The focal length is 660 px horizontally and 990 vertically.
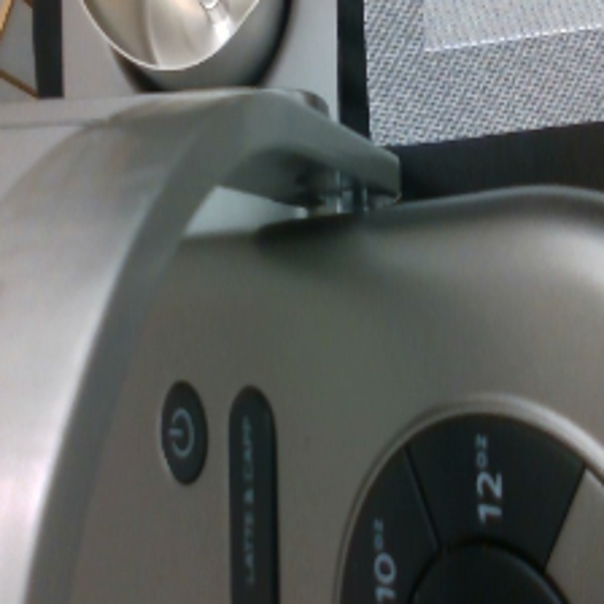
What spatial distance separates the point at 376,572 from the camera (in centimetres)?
14.5

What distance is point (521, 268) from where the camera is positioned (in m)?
0.136

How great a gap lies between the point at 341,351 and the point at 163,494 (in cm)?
4.4

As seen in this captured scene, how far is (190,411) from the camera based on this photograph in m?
0.155

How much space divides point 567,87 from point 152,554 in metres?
0.396

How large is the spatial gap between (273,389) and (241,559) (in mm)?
27

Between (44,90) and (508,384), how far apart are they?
42.0cm

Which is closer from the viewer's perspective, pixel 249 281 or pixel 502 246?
pixel 502 246

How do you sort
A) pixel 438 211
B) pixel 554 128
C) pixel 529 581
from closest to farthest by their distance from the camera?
pixel 529 581 → pixel 438 211 → pixel 554 128

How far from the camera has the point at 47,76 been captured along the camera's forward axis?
18.44 inches

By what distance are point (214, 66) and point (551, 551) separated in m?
0.213

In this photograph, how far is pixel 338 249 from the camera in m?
0.155

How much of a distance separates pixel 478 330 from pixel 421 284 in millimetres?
14

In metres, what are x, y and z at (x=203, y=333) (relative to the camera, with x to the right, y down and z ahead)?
(-0.027, 0.005, 0.162)

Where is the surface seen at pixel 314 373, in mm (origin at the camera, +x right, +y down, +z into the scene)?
(0, 11, 152)

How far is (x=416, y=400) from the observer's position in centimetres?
14.2

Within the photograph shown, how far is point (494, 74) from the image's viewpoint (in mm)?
453

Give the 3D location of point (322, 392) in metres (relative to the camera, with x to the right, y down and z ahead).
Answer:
(0.002, 0.014, 0.151)

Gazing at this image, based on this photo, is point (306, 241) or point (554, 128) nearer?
point (306, 241)

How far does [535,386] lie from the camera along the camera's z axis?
132mm

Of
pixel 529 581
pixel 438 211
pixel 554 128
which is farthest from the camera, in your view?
pixel 554 128

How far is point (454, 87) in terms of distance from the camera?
1.492ft

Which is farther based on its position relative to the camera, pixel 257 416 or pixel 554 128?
pixel 554 128
